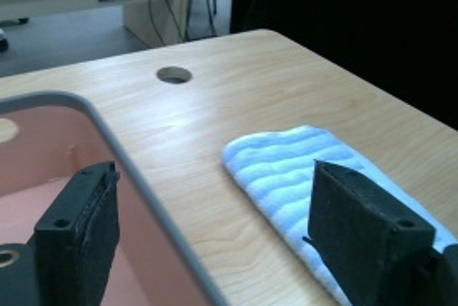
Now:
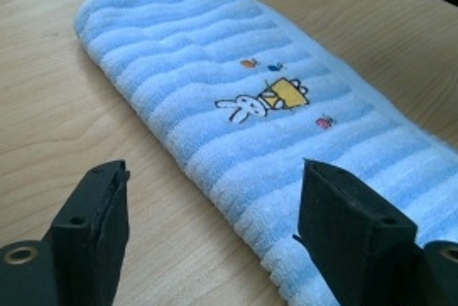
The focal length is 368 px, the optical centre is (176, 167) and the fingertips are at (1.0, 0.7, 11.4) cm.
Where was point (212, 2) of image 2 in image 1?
[315, 145]
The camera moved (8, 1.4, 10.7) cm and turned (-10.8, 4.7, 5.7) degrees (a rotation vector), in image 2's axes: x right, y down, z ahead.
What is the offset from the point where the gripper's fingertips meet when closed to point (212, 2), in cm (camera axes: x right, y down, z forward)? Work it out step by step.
In image 1: (315, 145)
Lens distortion: small
With the camera's turn undone = (315, 145) rotated by (10.8, -4.7, -5.7) degrees = (279, 63)
Disparity in x = 279 - 212 = 67 px
Pixels from centre = 279 - 176 = 103 px
Depth = (focal length * move right - pixels from centre * move ahead) / disparity = (368 * 8 - 103 * 10.7) / 67 = (2944 - 1102.1) / 67 = 1841.9 / 67 = 27.5 cm
Right of the camera = (x - centre x) * depth / focal length = (212 - 176) * 27.5 / 368 = 2.7 cm
Down from the camera = (y - centre y) * depth / focal length = (2 - 167) * 27.5 / 368 = -12.3 cm
From the fingertips = (right, down, depth) - fingertips = (2.7, -12.3, 27.5) - (1.0, 0.7, 11.4) = (1.7, -13.0, 16.1) cm
If I closed now, would that point be between the fingertips? no
